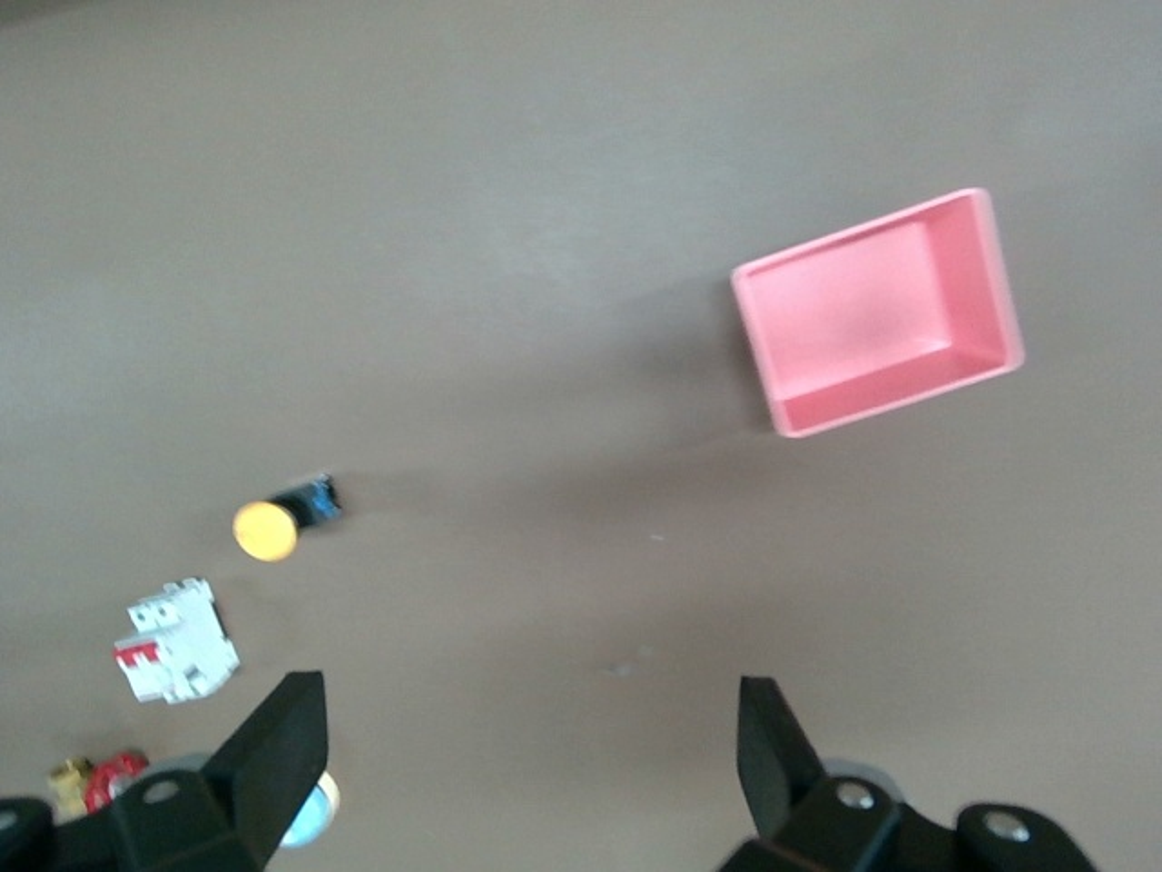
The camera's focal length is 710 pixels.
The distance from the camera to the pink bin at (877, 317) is 47.3 centimeters.
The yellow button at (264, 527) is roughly 4.0 centimeters across.
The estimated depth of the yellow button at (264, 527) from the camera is 44.8 centimeters.
